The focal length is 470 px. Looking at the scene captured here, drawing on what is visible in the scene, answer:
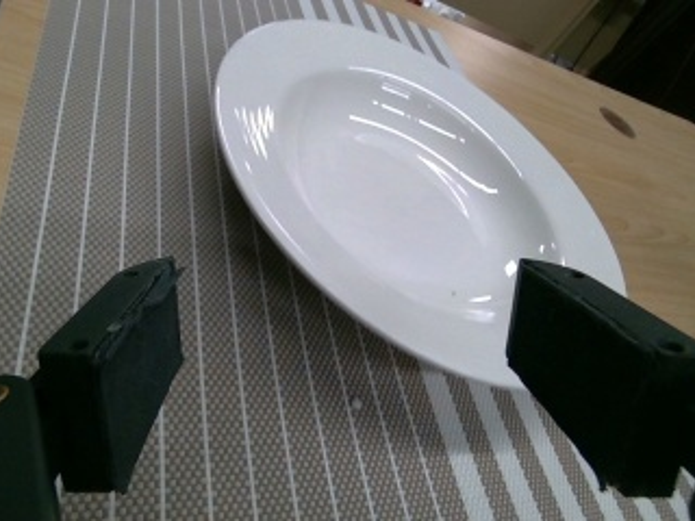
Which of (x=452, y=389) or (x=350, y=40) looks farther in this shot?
(x=350, y=40)

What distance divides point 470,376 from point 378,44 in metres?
0.195

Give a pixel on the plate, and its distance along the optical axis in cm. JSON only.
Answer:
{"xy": [407, 185], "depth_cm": 25.5}

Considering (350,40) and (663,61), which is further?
(663,61)

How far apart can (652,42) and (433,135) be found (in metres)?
1.533

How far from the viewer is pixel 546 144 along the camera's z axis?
0.399 metres

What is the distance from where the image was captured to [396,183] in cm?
25.1

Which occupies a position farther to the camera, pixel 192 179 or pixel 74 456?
pixel 192 179

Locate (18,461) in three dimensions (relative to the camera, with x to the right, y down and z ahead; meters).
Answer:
(-0.034, 0.021, 0.046)

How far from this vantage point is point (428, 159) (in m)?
0.273

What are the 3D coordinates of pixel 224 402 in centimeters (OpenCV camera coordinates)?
(-3.9, 4.5, 14.5)

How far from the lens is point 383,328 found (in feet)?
0.471

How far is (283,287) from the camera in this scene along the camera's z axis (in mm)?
181

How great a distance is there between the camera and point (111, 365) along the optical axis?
2.43 inches

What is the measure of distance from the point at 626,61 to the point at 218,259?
1706mm

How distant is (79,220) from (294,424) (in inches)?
3.97

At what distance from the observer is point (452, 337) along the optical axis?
6.39 inches

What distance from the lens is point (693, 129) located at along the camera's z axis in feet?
2.203
